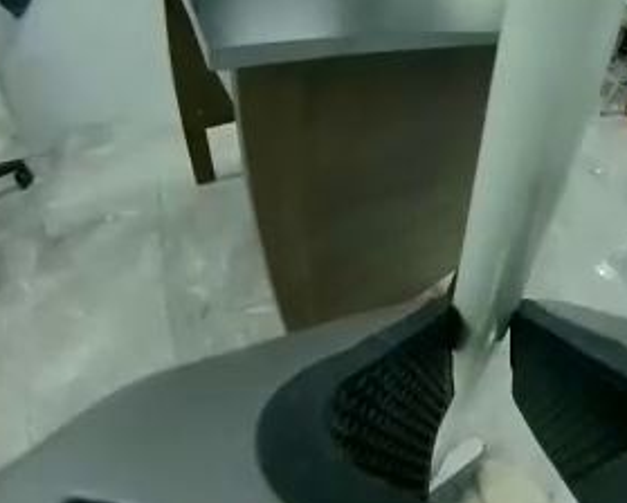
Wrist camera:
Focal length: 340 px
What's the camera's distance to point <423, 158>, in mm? 362
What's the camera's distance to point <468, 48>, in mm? 258
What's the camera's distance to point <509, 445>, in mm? 679
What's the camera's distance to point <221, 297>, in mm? 948
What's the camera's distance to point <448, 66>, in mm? 268
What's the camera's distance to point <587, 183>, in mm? 1117
